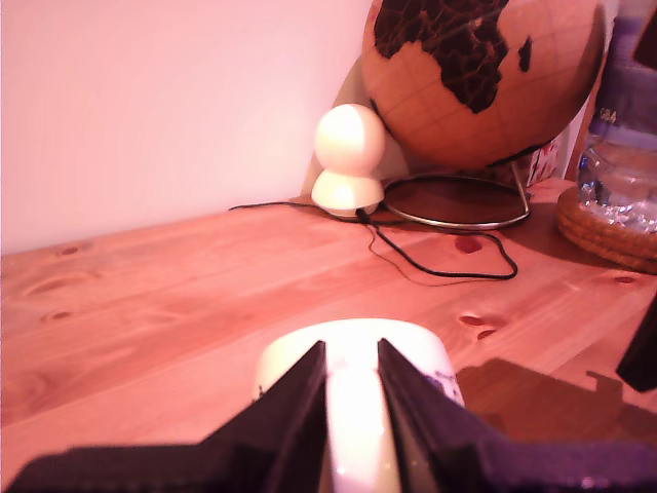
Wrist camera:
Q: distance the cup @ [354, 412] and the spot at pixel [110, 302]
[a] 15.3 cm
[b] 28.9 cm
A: [b]
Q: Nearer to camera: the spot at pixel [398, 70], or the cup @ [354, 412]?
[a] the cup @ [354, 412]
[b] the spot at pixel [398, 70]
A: [a]
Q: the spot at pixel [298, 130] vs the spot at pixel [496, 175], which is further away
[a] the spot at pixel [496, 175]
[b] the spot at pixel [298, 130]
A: [a]
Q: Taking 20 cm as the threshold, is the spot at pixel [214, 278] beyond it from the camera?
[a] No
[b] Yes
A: [b]
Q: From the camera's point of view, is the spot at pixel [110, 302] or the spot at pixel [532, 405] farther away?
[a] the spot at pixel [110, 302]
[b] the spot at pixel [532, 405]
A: [a]
